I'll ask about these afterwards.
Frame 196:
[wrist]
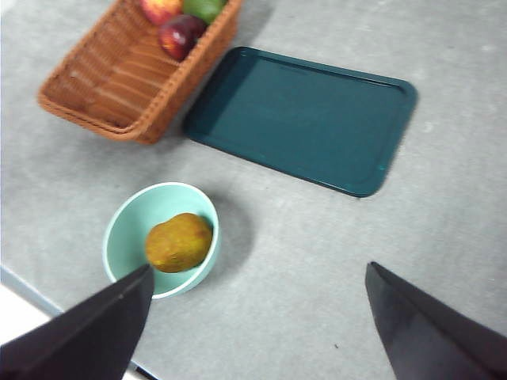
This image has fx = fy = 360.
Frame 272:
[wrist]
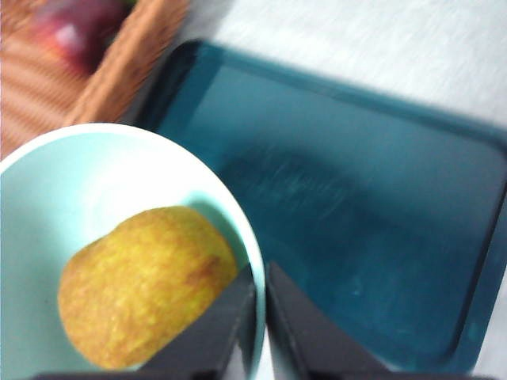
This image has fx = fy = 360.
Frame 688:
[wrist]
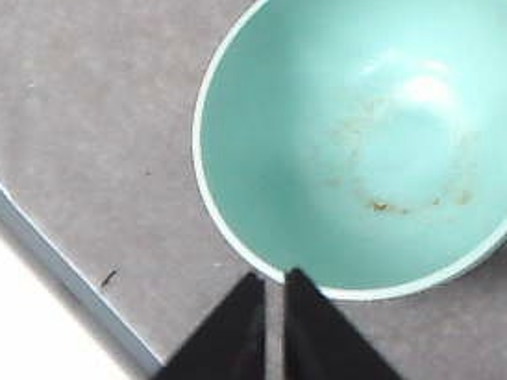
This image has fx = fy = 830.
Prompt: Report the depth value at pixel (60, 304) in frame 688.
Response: 13.9 in

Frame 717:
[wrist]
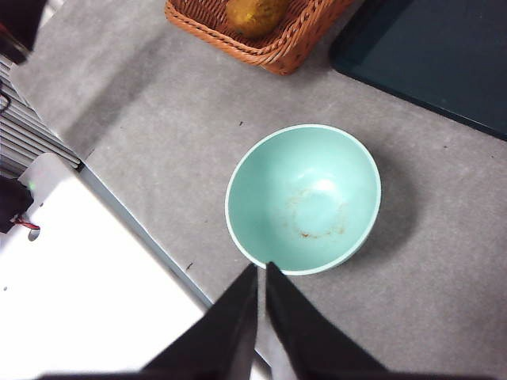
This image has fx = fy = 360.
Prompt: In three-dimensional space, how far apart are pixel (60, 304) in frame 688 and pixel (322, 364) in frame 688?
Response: 10.8 in

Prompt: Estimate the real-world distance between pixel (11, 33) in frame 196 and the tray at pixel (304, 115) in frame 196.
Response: 23.9 in

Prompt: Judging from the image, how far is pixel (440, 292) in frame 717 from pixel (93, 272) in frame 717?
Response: 12.9 in

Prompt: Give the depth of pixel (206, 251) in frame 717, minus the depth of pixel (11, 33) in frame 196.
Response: -13.0 in

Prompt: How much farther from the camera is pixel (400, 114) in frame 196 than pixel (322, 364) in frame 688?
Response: 12.5 in

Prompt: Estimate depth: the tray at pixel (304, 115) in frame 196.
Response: 17.5 in

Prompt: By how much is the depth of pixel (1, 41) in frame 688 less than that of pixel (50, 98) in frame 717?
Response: 5.0 in

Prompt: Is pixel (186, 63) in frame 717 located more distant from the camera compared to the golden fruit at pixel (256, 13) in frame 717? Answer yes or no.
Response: yes

